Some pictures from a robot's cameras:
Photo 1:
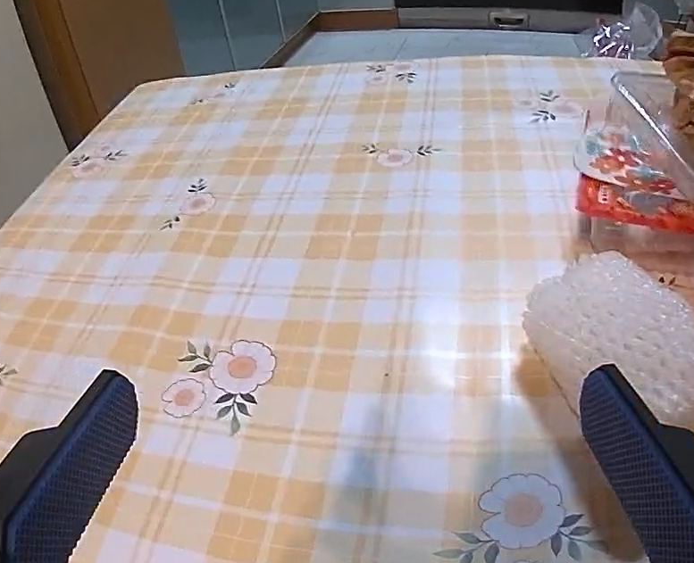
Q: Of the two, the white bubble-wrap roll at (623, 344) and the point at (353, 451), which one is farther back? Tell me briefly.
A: Farther: the point at (353, 451)
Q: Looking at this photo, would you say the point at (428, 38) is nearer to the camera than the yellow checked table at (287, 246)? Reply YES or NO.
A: NO
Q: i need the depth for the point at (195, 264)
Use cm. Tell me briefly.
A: 38.1 cm from the camera.
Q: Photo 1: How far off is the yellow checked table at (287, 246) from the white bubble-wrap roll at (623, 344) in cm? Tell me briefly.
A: Close to 23.4 cm.
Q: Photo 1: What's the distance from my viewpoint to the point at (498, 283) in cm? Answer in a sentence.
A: It's roughly 32.8 cm from the lens.
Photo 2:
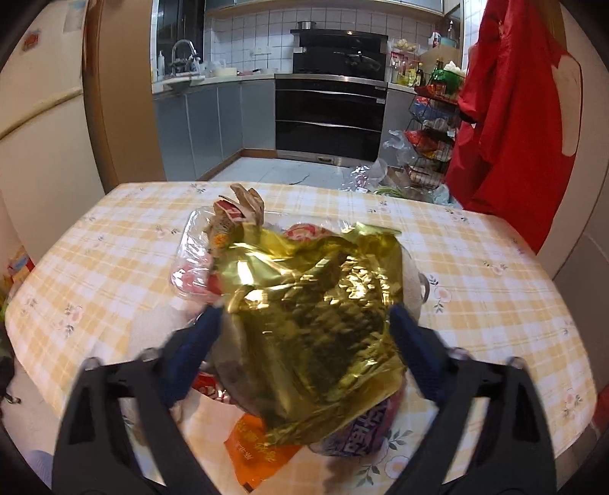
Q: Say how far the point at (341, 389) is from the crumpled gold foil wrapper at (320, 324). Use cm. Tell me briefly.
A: About 3.6 cm.
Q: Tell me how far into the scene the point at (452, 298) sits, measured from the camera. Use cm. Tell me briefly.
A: Somewhere near 28.3 cm.
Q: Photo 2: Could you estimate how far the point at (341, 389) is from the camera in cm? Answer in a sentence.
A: The point at (341, 389) sits about 9.6 cm away.
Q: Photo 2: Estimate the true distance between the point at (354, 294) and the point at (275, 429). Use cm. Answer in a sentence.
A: I get 8.5 cm.
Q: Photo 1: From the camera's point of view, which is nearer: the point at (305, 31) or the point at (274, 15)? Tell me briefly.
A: Closer: the point at (274, 15)
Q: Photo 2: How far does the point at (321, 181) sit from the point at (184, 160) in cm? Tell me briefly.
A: Close to 97.9 cm.
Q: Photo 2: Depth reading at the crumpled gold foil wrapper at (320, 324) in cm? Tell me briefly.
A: Depth: 10.0 cm.
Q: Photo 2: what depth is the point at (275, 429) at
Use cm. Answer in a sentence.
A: That's 9.5 cm.
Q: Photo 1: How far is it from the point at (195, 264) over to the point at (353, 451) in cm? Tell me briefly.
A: Best guess: 18.7 cm.
